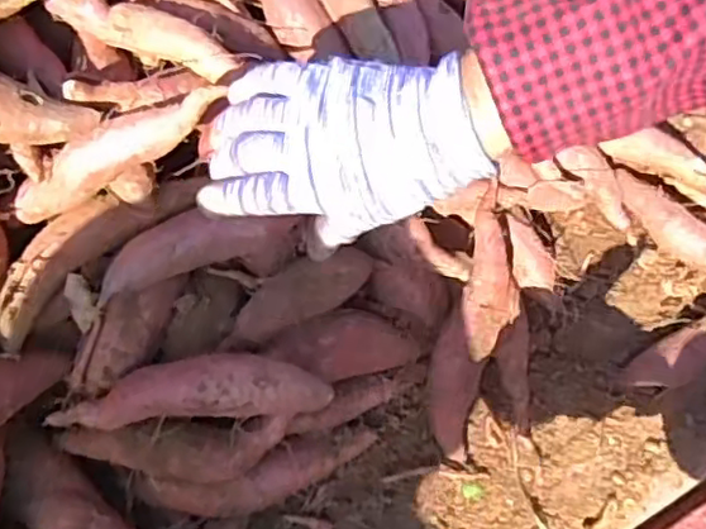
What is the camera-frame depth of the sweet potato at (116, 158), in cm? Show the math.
Opposite edges: (13, 208), (225, 88)
Physical span parallel to the image plane ≈ 15.5 cm
Apparent span = √((225 − 13)² + (208 − 88)²) = 244 px
Focal length ≈ 760 px
Depth = focal length × physical span ÷ apparent span = 760 × 15.5 ÷ 244 = 48.3 cm
